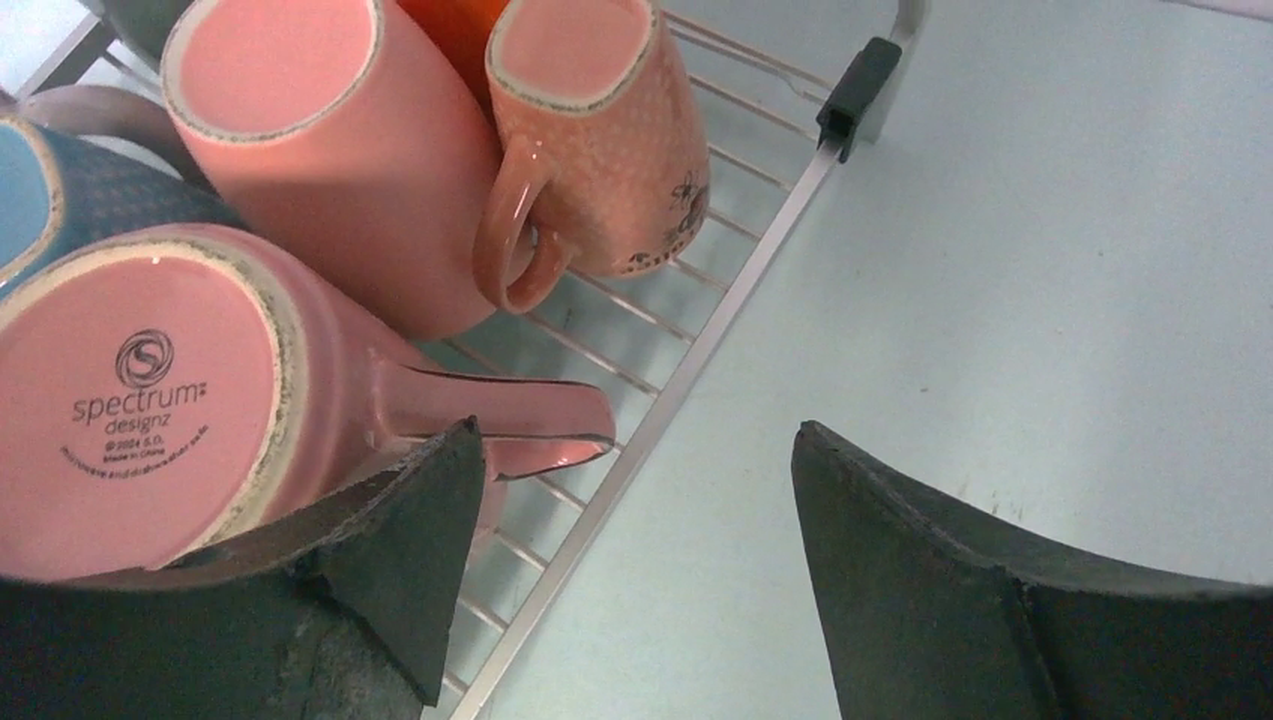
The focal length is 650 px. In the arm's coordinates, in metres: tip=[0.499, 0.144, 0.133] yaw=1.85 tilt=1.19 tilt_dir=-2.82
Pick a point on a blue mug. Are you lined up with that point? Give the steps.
Blue mug: pixel (81, 195)
Going straight down, the gripper lands at: (671, 487)
Gap right in the picture: about -0.134 m
Gap up in the picture: about 0.057 m
Picture right, in the arm's axes = (cos(yaw), sin(yaw)) = (cos(1.85), sin(1.85)) = (-0.276, 0.961)
Picture up, in the arm's axes = (-sin(yaw), cos(yaw)) = (-0.961, -0.276)
Move = gap right * picture right + gap up * picture up = -0.134 * (-0.276, 0.961) + 0.057 * (-0.961, -0.276) = (-0.018, -0.145) m
Target = tip + move = (0.499, 0.144) + (-0.018, -0.145) = (0.481, -0.001) m
Distance to move = sqrt((-0.018)^2 + (-0.145)^2) = 0.146 m
Lined up (within 0.02 m)? 0.146 >= 0.02, so no
